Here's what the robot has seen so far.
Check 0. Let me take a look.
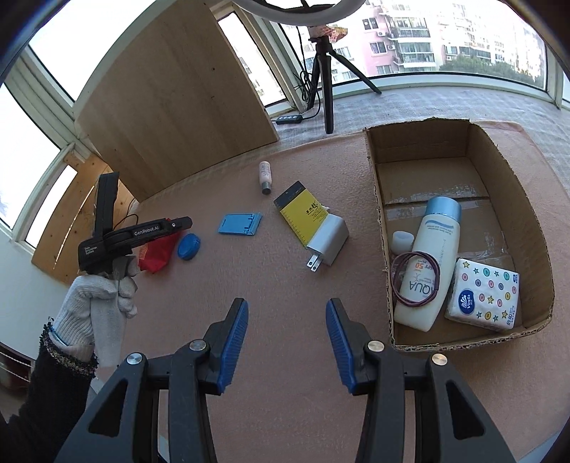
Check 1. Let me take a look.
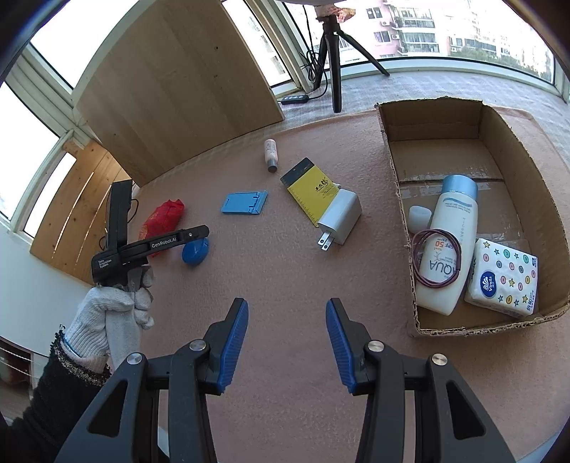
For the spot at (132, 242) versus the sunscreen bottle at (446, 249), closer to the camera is the sunscreen bottle at (446, 249).
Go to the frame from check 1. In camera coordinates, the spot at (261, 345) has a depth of 0.220m.
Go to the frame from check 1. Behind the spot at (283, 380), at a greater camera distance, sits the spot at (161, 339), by 0.094m.
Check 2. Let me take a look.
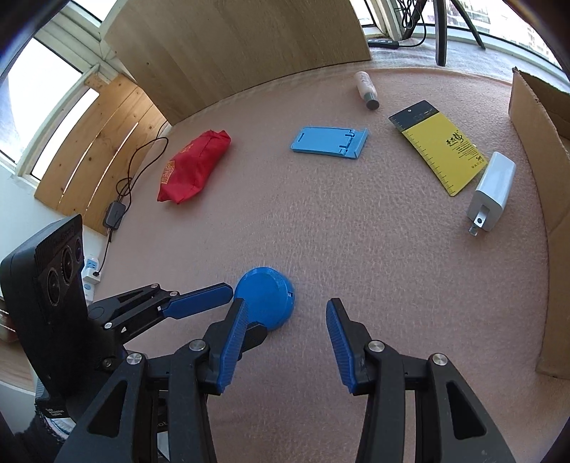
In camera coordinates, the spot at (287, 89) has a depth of 0.289m.
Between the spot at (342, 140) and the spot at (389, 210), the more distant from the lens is the spot at (342, 140).
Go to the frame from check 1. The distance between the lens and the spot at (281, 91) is 0.447m.
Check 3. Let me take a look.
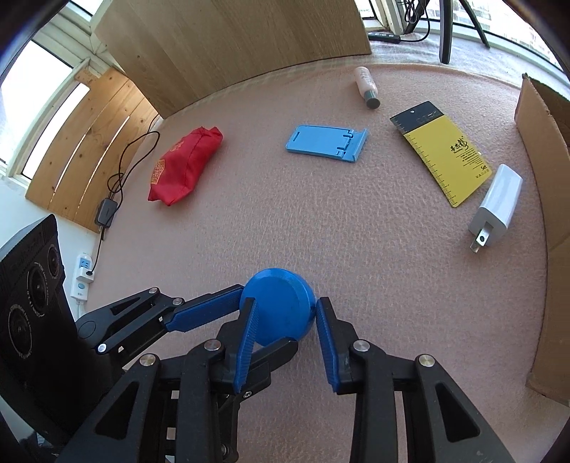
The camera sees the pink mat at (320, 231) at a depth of 0.168m.
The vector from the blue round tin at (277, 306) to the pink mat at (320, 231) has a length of 0.070m.
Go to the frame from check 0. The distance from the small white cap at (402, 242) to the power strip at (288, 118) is 0.398m.
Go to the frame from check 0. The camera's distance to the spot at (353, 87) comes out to 0.409m.
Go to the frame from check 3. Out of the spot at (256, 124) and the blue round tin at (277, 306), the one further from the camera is the spot at (256, 124).
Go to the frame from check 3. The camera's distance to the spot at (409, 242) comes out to 0.135m.
